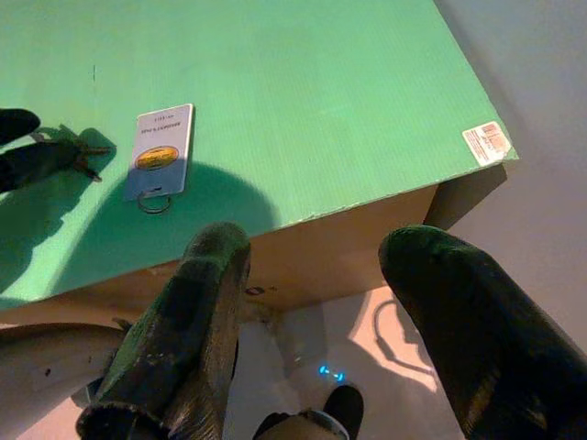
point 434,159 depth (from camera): 23 centimeters
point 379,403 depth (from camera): 63 centimeters
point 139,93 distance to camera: 31 centimeters
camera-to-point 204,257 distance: 8 centimeters
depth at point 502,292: 7 centimeters
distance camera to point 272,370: 68 centimeters
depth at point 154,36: 34 centimeters
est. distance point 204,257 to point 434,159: 19 centimeters
